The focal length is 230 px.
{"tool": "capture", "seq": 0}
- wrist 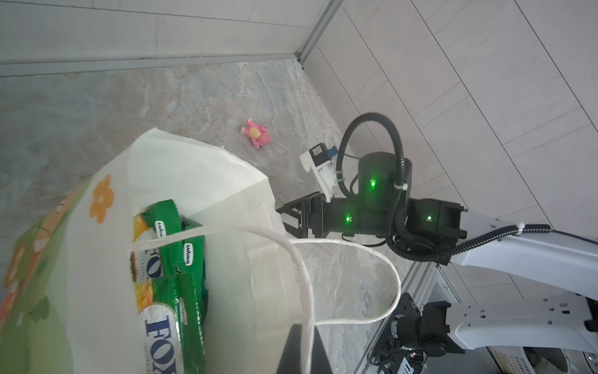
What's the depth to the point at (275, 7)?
around 22.6 inches

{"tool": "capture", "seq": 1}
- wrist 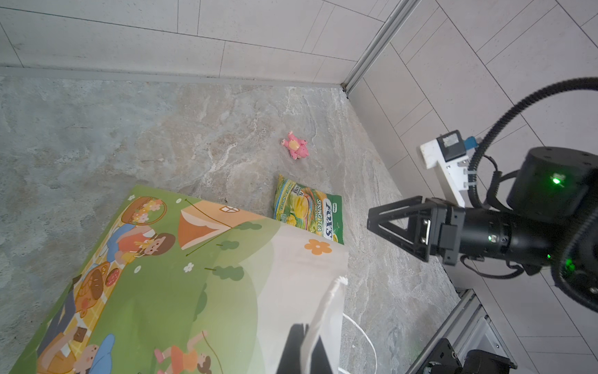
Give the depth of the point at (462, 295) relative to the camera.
around 25.4 inches

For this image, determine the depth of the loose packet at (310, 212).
around 19.1 inches

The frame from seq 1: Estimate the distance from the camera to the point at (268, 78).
around 25.3 inches

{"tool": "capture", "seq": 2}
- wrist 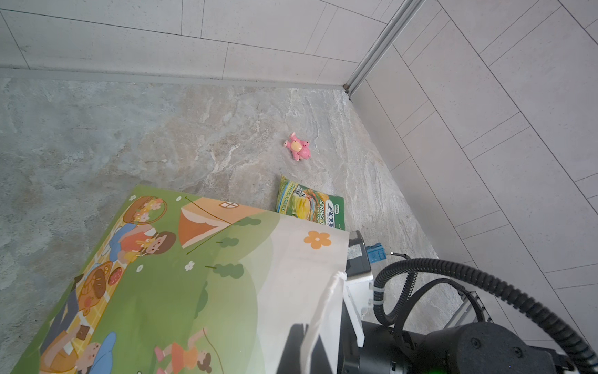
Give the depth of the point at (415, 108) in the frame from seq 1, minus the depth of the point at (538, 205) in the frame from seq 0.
5.7 inches

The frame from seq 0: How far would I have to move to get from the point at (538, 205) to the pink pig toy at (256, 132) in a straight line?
around 26.9 inches

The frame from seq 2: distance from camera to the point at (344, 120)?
around 27.9 inches

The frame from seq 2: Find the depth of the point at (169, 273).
around 7.7 inches

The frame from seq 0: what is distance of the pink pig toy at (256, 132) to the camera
around 20.2 inches

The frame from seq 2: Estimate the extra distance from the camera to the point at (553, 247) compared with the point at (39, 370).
around 12.5 inches

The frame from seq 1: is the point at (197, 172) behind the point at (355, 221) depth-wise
nope

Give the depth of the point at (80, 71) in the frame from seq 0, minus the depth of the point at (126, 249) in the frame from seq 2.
6.8 inches

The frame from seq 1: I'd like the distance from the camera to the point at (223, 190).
around 17.1 inches

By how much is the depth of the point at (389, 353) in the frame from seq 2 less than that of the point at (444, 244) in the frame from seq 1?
2.8 inches

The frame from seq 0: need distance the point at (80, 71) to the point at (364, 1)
around 25.7 inches

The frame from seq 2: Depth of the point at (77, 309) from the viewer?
around 8.0 inches

